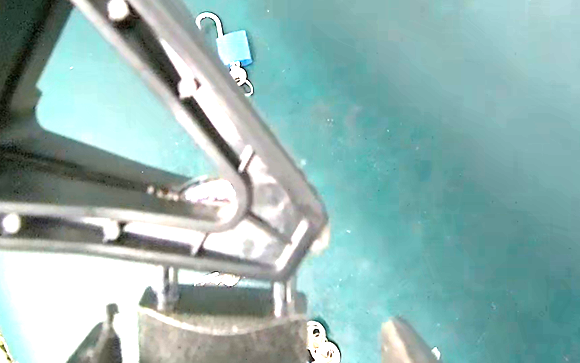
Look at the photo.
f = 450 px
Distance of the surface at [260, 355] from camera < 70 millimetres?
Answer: no
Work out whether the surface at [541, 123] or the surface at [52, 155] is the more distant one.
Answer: the surface at [541, 123]
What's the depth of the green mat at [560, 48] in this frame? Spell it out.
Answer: three hundred thirty-one millimetres
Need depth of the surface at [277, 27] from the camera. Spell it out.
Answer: three hundred forty-seven millimetres
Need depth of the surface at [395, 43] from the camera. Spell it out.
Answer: three hundred thirty-eight millimetres
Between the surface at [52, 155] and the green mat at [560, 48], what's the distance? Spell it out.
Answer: three hundred fifty-two millimetres
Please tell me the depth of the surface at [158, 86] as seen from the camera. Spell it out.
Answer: sixty-six millimetres
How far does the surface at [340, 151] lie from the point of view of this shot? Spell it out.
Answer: three hundred twenty-four millimetres
